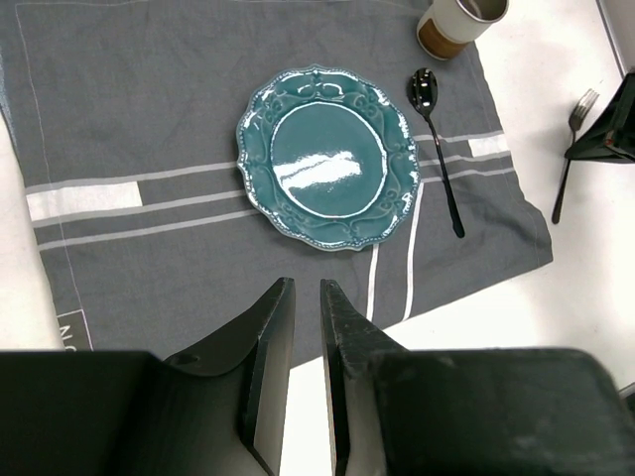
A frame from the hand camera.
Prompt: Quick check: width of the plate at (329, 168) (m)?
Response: 0.20 metres

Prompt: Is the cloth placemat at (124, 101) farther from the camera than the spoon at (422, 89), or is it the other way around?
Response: the spoon

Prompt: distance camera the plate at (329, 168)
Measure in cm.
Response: 42 centimetres

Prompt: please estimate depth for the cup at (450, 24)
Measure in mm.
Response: 444 millimetres

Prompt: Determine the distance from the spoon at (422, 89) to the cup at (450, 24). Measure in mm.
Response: 76 millimetres

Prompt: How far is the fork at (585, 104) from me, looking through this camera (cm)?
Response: 57 centimetres

